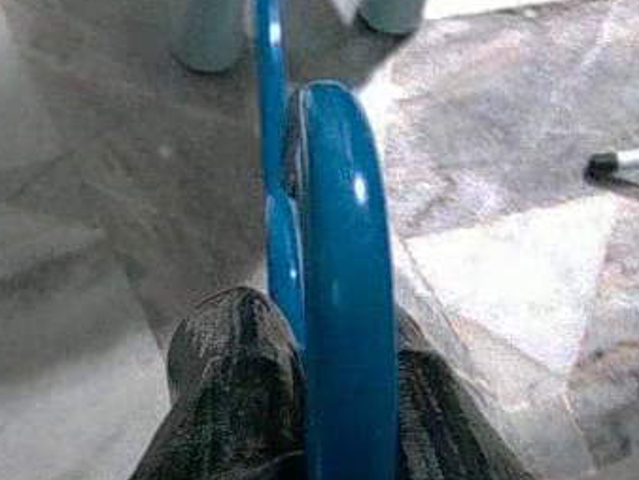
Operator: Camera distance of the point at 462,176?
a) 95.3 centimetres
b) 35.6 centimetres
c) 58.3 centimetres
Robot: a
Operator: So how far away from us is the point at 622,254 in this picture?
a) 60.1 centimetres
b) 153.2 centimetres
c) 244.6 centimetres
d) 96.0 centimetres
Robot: d
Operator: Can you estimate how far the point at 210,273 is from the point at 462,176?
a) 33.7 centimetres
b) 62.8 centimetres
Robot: a
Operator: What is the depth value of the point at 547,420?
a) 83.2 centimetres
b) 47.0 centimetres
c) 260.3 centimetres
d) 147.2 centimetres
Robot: a
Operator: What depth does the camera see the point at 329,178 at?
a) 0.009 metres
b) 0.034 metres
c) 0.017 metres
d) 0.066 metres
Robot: d
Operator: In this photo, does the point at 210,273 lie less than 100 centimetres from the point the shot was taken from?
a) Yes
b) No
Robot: a
